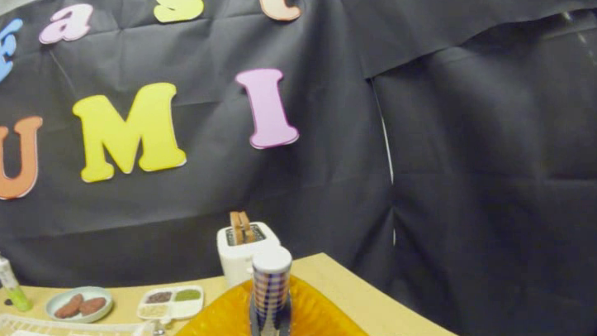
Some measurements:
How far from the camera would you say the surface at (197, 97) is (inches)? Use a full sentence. In this image, the depth of the surface at (197, 97) is roughly 30.8 inches.
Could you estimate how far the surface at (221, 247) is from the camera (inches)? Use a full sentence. The distance from the camera to the surface at (221, 247) is 19.5 inches.
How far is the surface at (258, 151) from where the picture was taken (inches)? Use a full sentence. The picture puts the surface at (258, 151) at a depth of 32.7 inches.
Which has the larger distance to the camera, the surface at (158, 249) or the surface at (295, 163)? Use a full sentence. Between the surface at (158, 249) and the surface at (295, 163), the one lying at greater depth is the surface at (295, 163).
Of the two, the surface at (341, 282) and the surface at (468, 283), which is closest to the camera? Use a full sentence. Of the surface at (341, 282) and the surface at (468, 283), the camera is closer to the surface at (341, 282).
